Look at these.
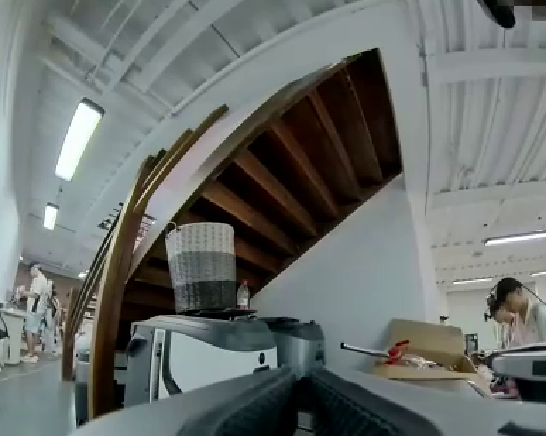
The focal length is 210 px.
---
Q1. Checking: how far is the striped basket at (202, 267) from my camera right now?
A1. 98 cm

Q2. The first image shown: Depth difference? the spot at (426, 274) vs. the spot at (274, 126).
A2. 35 cm

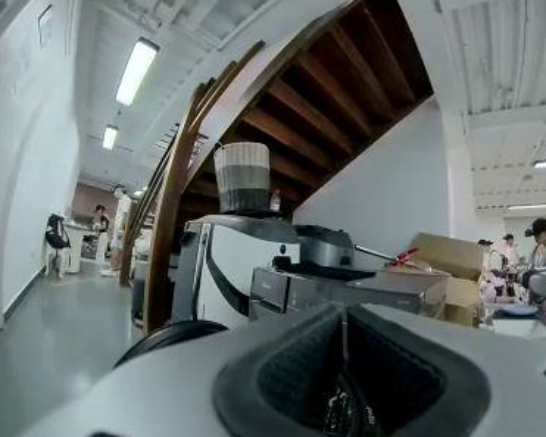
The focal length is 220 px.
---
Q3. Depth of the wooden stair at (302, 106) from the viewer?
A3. 158 cm

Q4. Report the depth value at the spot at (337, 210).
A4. 225 cm

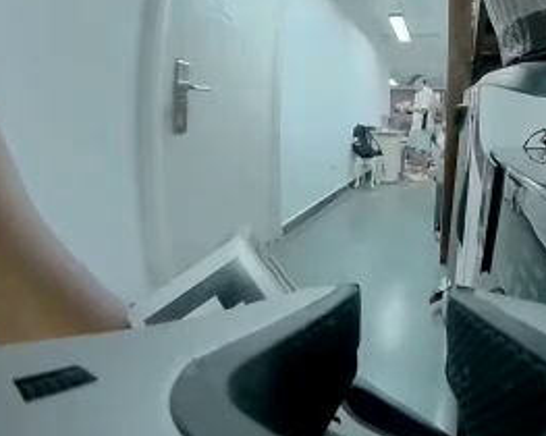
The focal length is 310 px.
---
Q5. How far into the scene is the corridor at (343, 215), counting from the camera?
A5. 304 cm

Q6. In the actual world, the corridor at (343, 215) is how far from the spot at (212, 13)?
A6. 211 cm

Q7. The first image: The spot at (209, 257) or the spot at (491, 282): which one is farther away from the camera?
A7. the spot at (491, 282)

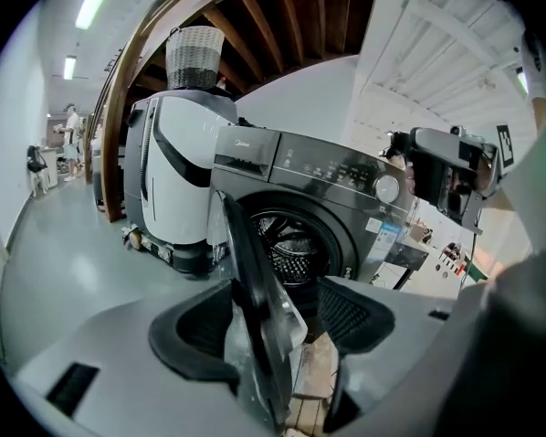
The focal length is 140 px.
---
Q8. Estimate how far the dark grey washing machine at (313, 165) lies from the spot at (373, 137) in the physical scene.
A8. 482 cm

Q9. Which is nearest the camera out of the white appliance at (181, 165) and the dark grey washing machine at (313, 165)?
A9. the dark grey washing machine

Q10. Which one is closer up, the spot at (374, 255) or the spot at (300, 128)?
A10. the spot at (374, 255)

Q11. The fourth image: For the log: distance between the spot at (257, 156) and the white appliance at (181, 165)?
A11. 46 cm

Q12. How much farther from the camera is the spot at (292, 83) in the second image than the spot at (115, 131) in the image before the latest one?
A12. 22 cm

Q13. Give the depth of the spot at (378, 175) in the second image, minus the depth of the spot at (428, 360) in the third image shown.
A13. 83 cm

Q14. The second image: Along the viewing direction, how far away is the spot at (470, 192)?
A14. 181 cm

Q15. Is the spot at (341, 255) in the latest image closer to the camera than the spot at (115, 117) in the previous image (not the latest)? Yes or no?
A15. yes

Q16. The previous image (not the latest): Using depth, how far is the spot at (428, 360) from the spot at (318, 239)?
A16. 145 cm

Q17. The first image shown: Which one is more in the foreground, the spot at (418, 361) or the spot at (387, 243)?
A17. the spot at (418, 361)

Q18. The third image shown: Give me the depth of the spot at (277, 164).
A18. 236 cm

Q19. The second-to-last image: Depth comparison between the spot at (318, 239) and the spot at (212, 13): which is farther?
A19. the spot at (318, 239)

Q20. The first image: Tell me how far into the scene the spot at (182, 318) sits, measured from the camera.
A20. 81 cm

